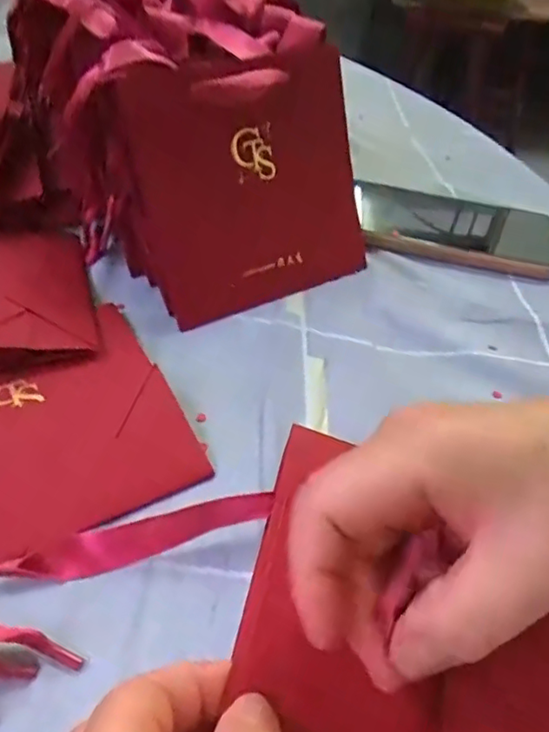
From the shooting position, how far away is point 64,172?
1.334 ft

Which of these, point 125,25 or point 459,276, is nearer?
point 125,25

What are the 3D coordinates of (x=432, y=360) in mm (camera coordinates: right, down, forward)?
(93, -3, 352)

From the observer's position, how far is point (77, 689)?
0.218 m

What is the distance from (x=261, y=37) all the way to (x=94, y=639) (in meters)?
0.334

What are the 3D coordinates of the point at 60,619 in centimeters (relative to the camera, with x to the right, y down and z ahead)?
(-8.4, 9.9, 23.7)

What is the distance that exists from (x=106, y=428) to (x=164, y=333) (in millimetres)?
83

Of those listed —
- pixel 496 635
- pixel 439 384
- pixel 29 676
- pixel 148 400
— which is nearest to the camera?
pixel 496 635

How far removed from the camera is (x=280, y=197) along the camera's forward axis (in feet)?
1.224

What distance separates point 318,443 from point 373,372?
0.101 m

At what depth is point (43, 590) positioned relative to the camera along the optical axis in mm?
245

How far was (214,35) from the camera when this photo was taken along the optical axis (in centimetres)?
35.0

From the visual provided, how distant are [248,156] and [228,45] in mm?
65

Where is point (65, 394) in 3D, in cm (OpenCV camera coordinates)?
(-10.6, 1.5, 30.7)

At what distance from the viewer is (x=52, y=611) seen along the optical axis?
239mm

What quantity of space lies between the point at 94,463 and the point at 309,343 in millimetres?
148

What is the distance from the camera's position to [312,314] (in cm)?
37.5

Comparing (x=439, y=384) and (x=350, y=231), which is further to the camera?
(x=350, y=231)

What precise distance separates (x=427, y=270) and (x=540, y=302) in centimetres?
7.6

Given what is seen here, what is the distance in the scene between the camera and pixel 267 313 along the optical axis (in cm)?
37.1

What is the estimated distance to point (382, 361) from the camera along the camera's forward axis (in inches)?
13.98

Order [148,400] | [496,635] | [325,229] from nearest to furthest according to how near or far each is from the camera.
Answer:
1. [496,635]
2. [148,400]
3. [325,229]

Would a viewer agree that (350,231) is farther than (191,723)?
Yes
